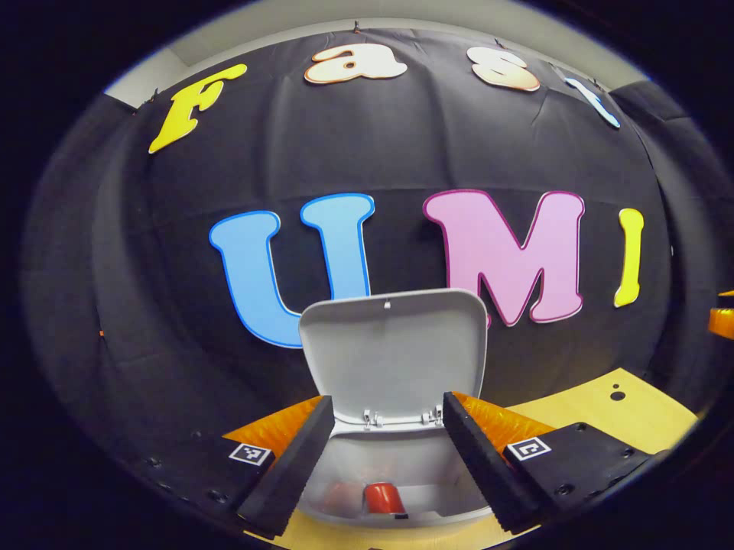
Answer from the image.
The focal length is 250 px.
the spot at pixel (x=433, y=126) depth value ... 37 centimeters.
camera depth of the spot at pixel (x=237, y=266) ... 43 centimeters.
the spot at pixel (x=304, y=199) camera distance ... 41 centimeters.
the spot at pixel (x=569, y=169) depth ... 34 centimeters.
